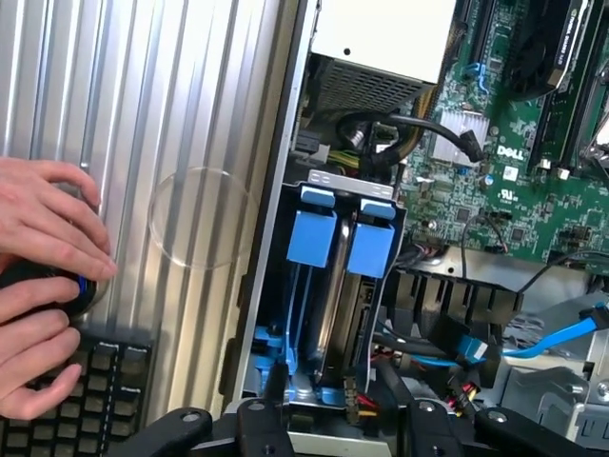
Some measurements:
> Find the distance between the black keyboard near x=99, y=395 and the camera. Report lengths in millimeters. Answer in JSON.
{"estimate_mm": 324}
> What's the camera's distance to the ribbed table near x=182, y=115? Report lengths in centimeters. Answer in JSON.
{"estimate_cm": 33.3}
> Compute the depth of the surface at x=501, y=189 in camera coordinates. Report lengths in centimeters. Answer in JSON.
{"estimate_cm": 34.7}
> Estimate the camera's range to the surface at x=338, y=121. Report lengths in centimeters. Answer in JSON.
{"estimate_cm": 26.8}
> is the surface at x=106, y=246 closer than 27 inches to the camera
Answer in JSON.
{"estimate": true}
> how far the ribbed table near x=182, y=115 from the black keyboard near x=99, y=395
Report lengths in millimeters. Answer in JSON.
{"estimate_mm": 257}
